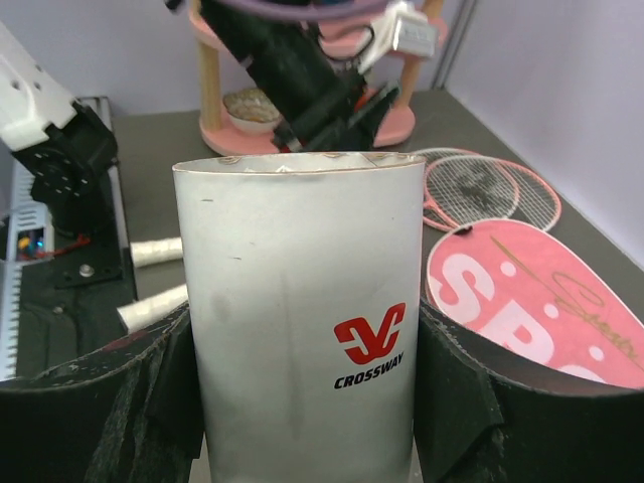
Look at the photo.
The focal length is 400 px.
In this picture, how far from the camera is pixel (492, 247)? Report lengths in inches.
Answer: 20.9
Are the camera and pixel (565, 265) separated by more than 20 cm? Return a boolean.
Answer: True
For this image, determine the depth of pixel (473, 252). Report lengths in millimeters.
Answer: 523
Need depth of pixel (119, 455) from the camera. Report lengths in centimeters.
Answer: 7.4
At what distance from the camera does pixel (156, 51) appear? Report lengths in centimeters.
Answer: 67.0
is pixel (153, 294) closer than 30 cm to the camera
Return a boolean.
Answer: False
